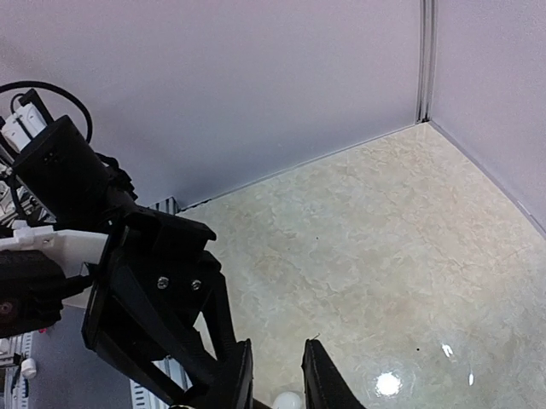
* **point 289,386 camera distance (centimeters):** 37.7
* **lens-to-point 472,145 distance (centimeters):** 59.2
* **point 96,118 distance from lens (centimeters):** 50.4
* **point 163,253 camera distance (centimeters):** 14.6
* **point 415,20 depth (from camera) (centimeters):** 53.9
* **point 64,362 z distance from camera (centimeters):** 45.2
